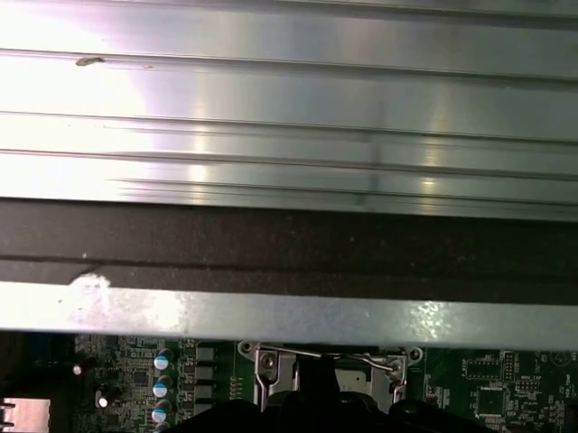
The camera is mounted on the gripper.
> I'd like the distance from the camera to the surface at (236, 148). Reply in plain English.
I'd say 9.2 inches.
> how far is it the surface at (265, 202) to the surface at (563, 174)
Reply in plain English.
I get 7.9 inches.
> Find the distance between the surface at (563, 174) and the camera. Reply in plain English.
Depth: 9.3 inches.
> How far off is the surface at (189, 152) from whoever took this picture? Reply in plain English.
About 9.2 inches.
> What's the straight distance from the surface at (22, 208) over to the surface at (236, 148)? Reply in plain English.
My estimate is 7.5 inches.
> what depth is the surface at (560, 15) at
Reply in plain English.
Approximately 8.7 inches.
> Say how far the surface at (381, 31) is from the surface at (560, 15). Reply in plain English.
Around 4.4 inches, point to point.
